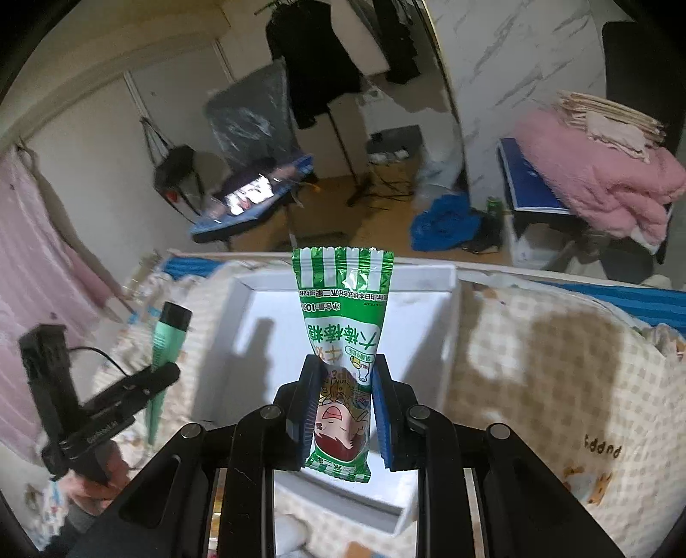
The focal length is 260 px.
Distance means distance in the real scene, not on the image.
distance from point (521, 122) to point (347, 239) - 1017 mm.
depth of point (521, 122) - 438 mm.
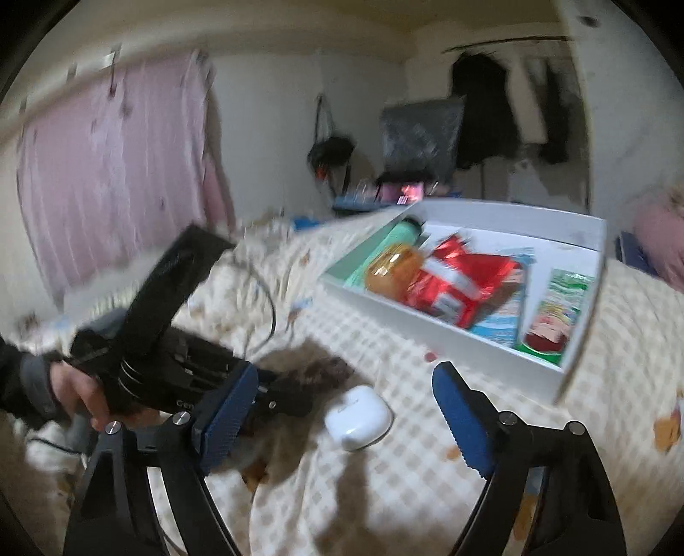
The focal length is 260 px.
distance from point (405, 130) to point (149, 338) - 1359 mm.
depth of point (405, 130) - 1106 mm.
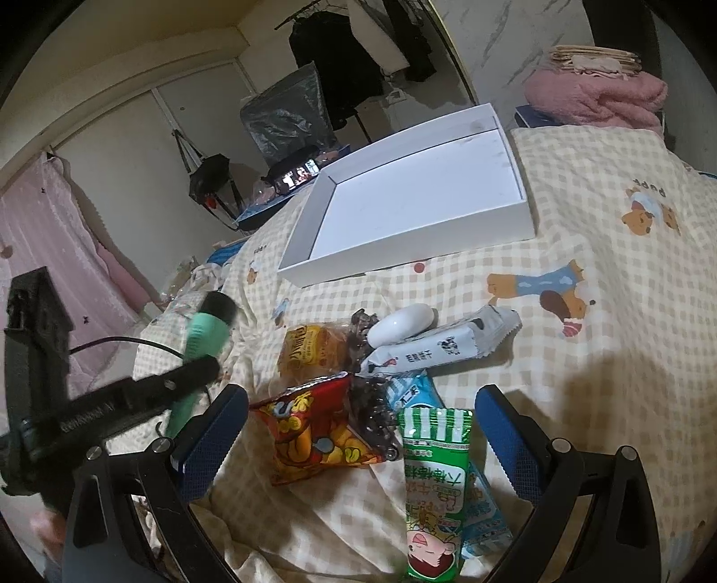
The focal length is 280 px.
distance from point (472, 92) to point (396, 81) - 603 mm.
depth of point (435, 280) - 216 mm.
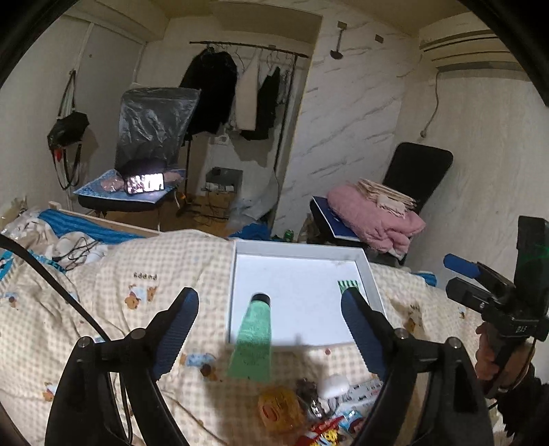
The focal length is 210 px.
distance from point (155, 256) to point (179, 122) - 868 mm.
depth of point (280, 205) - 1387 mm.
